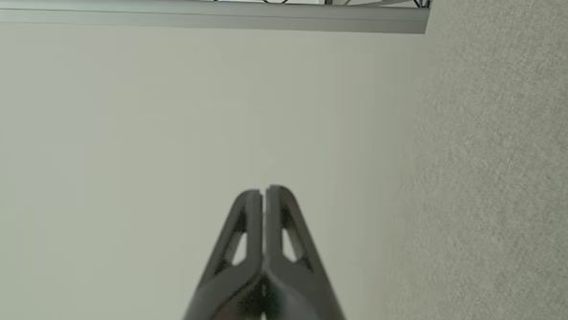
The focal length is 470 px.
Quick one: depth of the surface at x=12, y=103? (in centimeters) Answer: 67.9 centimeters.
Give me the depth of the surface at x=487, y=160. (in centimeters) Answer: 26.6 centimeters.
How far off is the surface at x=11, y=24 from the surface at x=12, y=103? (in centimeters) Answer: 12.2 centimeters.
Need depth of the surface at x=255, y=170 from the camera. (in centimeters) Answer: 78.4 centimeters.
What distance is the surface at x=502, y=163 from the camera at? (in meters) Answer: 0.251 meters.
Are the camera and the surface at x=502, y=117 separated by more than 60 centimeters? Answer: No.
